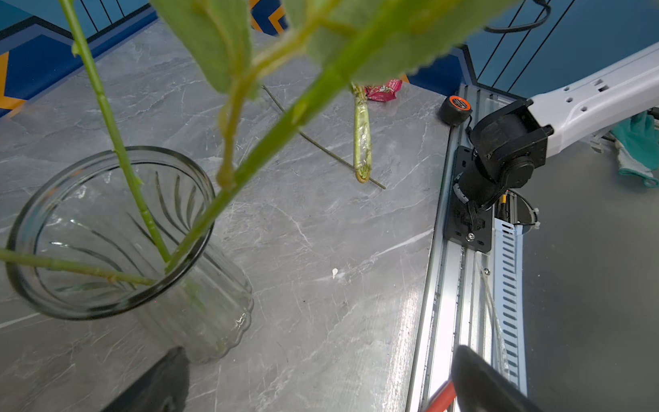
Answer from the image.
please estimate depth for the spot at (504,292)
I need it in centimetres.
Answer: 39.2
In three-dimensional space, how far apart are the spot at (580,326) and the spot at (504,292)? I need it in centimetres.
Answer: 10.4
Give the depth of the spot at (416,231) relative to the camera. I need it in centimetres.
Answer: 42.4
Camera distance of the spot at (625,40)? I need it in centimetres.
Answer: 51.4
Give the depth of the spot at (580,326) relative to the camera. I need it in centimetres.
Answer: 38.2
